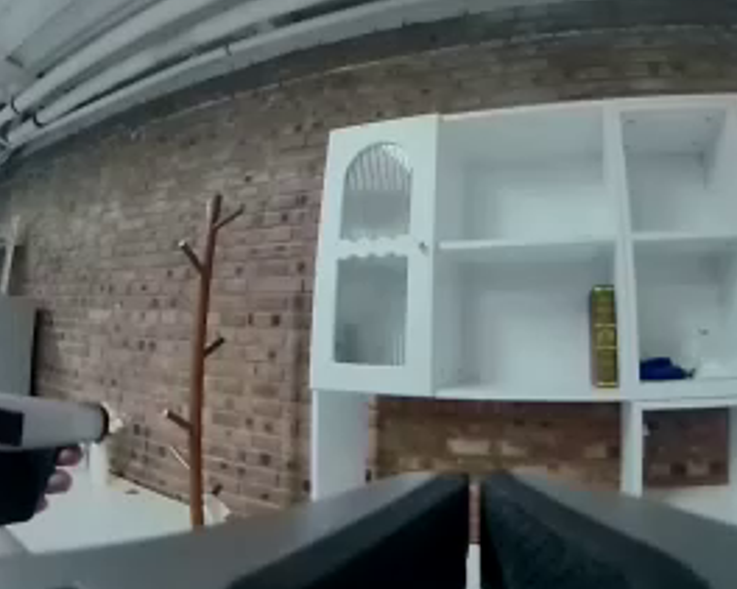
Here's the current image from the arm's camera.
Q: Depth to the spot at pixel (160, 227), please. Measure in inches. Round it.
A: About 73 in
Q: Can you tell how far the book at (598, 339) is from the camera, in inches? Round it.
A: About 32 in
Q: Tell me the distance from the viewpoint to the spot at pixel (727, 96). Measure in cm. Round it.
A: About 66 cm
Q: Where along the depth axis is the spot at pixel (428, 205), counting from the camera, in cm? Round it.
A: About 92 cm
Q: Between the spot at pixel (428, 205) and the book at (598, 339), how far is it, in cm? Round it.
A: About 48 cm
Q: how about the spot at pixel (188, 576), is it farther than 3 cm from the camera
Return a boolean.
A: True
